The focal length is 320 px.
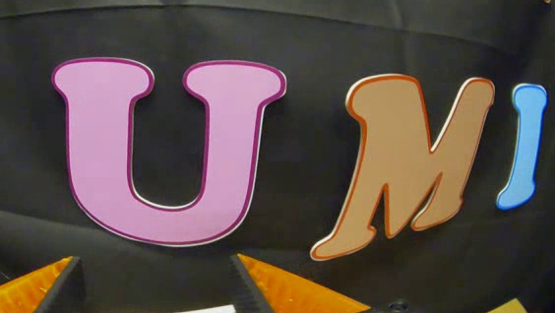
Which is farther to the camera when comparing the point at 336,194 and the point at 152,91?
the point at 336,194

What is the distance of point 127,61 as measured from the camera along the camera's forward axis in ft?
1.132

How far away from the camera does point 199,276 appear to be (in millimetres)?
444

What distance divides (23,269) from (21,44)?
436mm

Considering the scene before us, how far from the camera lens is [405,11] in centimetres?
40.4

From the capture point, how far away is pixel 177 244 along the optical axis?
42.1 cm

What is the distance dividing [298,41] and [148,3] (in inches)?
8.22

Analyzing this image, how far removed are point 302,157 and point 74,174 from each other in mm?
317

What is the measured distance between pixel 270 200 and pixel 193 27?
280 millimetres

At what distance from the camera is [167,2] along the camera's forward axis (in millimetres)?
340

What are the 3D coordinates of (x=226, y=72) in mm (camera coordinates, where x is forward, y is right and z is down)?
(370, -60, -118)

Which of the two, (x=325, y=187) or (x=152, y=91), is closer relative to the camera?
(x=152, y=91)

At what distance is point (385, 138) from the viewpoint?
40.3 cm

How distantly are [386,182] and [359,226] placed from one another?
0.084m

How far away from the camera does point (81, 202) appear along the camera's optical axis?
376 millimetres

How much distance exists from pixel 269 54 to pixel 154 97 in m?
0.162

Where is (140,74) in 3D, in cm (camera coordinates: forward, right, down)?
(35.3, -17.1, -11.9)

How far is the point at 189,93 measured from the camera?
373 mm

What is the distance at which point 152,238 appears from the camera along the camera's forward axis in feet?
1.345

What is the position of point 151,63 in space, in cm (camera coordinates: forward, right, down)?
(35.5, -15.7, -13.5)
